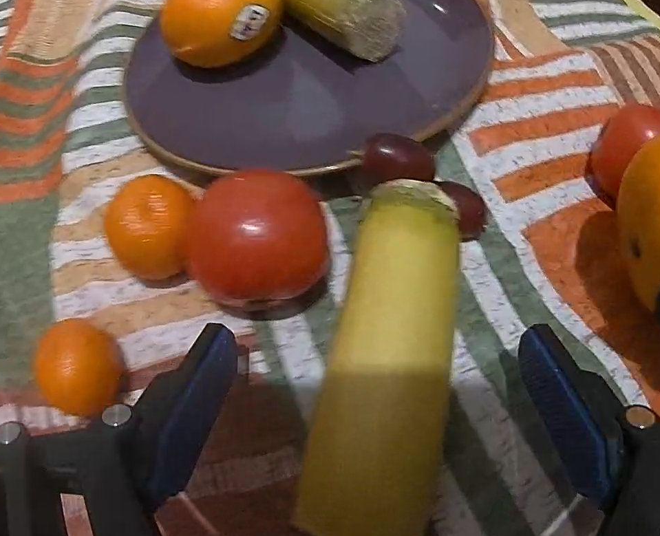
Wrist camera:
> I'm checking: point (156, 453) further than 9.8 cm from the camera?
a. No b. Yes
a. No
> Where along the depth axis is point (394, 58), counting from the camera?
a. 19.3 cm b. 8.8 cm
a. 19.3 cm
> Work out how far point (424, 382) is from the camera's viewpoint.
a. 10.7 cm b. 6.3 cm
a. 10.7 cm
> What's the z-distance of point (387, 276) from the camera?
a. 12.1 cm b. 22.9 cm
a. 12.1 cm
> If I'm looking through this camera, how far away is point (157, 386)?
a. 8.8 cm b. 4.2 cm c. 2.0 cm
a. 8.8 cm
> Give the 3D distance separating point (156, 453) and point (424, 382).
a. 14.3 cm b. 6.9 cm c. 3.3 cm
b. 6.9 cm
